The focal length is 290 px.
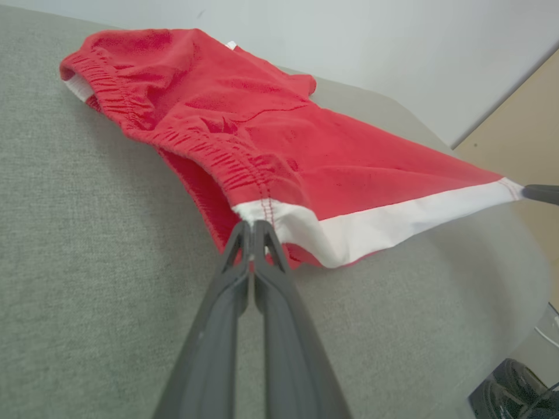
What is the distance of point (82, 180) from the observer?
0.16 metres

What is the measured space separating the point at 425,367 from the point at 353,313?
0.226ft

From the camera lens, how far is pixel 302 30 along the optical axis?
2.024ft

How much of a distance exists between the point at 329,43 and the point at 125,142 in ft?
2.04

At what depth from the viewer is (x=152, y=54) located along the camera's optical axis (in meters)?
0.21

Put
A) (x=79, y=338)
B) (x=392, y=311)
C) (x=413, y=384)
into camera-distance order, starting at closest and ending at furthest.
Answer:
(x=79, y=338) → (x=413, y=384) → (x=392, y=311)

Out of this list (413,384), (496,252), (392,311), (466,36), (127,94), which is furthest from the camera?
(466,36)

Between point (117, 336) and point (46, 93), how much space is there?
179 millimetres

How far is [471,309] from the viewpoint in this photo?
286mm

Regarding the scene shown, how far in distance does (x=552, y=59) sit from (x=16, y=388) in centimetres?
150.4

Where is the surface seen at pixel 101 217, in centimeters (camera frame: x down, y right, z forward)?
(0.4, -10.0, 15.1)

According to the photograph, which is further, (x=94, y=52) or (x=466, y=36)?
(x=466, y=36)

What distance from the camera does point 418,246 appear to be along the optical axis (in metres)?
0.30

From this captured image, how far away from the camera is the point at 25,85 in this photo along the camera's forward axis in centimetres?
18.1

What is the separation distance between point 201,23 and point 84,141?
0.45 m

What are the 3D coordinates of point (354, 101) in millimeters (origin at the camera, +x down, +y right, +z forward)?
(-185, 128, 510)

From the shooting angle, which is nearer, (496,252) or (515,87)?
(496,252)

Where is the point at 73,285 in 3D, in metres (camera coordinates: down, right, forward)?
(0.037, -0.100, 0.125)

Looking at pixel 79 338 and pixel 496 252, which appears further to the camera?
pixel 496 252

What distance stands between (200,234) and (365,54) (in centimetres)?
74.0

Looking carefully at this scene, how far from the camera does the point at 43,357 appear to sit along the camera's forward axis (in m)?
0.11

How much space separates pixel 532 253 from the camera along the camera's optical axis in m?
0.46

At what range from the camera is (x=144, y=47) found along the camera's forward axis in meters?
0.21
